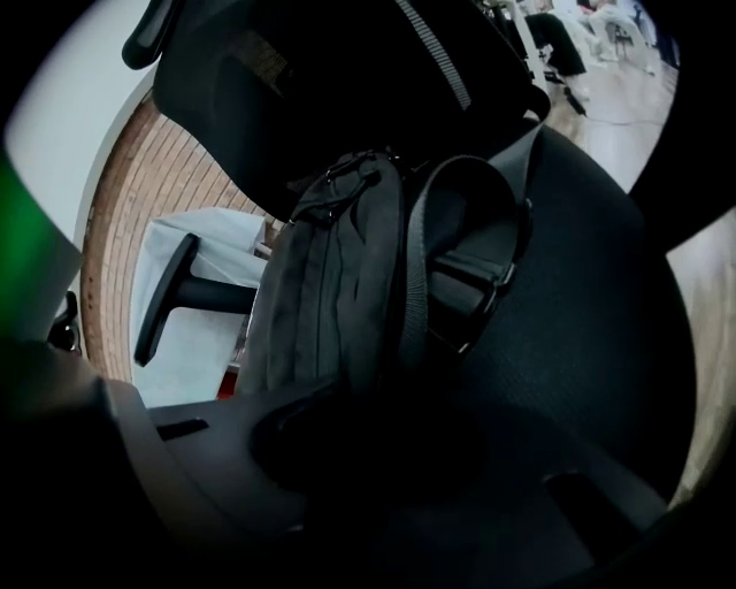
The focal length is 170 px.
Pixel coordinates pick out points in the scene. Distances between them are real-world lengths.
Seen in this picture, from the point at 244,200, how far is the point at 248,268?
0.614 meters

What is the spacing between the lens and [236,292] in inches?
11.31

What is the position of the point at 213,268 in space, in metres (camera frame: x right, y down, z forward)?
(-0.298, -0.044, 0.264)

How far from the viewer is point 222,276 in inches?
11.01

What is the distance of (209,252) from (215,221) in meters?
0.396

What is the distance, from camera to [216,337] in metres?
0.343

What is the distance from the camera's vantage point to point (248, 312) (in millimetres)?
311

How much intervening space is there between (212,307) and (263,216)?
25.75 inches

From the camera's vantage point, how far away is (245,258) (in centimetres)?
29.8

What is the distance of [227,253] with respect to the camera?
27.4 centimetres

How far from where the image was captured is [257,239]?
26.06 inches

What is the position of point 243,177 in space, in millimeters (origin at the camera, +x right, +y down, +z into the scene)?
(-228, -206, 239)

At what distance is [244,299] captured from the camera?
0.299 metres

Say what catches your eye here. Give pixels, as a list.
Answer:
- backpack (334, 276)
